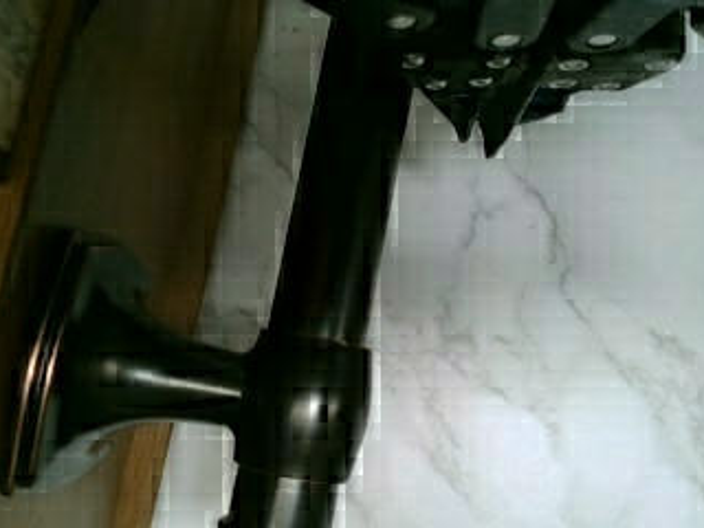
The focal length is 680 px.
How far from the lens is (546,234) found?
225 millimetres

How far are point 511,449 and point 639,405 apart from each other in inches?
1.70

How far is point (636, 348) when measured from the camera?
0.720 ft

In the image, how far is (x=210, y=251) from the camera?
0.704 feet

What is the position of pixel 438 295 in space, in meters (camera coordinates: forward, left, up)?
(0.221, -0.028, -0.010)

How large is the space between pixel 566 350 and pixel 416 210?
2.60 inches

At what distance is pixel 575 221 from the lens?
0.740ft

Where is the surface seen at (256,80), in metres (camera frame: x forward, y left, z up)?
(0.230, 0.033, 0.062)

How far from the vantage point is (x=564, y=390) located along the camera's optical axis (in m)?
0.22

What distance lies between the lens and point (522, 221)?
225 mm

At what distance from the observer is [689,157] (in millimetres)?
229

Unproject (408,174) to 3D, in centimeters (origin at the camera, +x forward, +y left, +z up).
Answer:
(22.7, -1.9, 3.0)

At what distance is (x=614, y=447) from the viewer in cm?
21.5

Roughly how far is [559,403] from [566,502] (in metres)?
0.03

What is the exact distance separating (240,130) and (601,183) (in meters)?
0.12

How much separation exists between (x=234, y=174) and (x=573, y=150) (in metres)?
0.11

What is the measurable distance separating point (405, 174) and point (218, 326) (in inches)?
3.12

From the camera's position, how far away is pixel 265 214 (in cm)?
22.3
